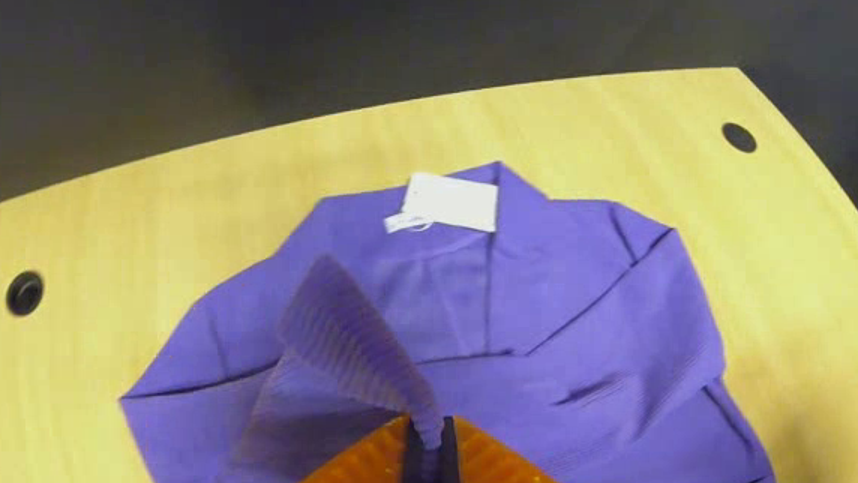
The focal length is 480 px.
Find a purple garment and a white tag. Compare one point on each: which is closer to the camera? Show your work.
Purple garment: pixel (530, 330), depth ≈ 37.6 cm
White tag: pixel (456, 203), depth ≈ 45.2 cm
Compare the depths: 37.6 < 45.2
Closer: purple garment
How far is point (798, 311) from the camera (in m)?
0.387
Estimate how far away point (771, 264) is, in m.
0.421
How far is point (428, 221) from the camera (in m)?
0.440
